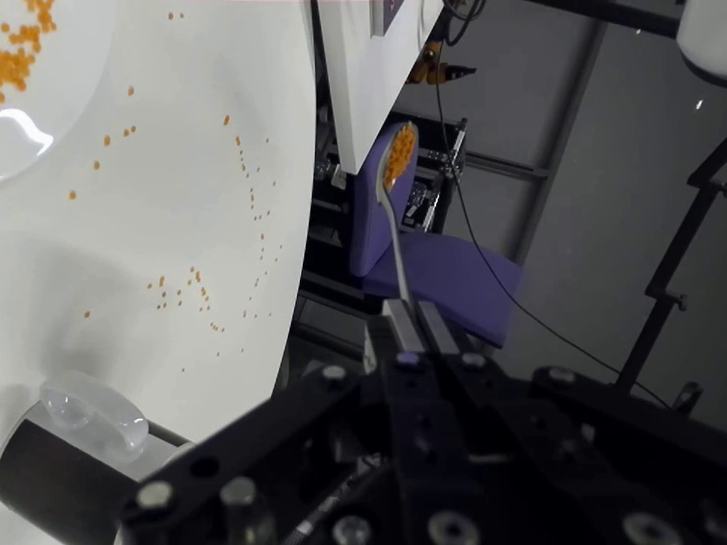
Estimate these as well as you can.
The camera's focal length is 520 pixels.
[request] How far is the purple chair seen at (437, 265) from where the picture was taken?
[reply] 181 centimetres
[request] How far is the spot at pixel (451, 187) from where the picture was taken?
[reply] 226 centimetres
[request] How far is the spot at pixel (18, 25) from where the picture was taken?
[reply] 23 centimetres
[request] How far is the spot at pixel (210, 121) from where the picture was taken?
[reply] 40 centimetres
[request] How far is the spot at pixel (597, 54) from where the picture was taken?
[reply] 302 centimetres
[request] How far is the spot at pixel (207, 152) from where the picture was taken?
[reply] 41 centimetres
